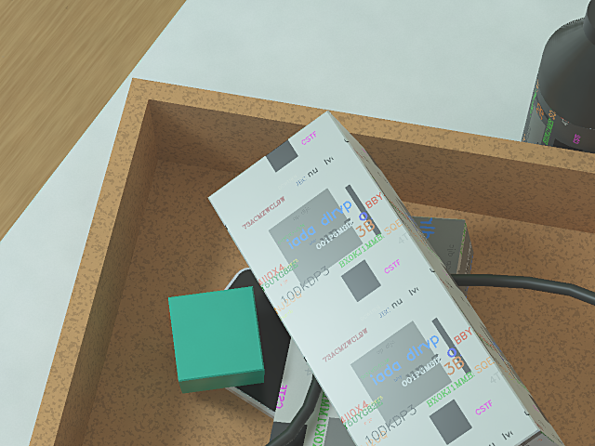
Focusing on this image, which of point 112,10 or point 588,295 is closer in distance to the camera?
point 588,295

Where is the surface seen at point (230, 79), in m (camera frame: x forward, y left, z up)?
(1.027, 0.043, 0.091)

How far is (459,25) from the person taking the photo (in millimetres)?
1045

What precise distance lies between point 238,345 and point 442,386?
144 millimetres

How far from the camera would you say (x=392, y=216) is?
2.671 feet

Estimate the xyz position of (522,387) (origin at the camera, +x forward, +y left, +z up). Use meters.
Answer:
(0.819, -0.114, -0.084)

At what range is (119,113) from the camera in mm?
1015

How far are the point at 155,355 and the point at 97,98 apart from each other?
86.5cm

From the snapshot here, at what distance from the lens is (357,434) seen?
2.580ft

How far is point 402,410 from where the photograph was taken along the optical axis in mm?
782

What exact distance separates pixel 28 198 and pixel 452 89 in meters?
0.788

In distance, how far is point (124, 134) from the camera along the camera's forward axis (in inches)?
36.31

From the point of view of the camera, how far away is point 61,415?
2.776 ft

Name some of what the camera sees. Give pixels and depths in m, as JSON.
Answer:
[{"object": "cube", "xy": [217, 339], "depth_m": 0.880}]

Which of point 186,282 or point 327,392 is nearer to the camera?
point 327,392

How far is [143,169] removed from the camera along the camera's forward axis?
0.955m

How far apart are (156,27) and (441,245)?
95.8cm

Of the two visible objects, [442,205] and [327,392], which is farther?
[442,205]
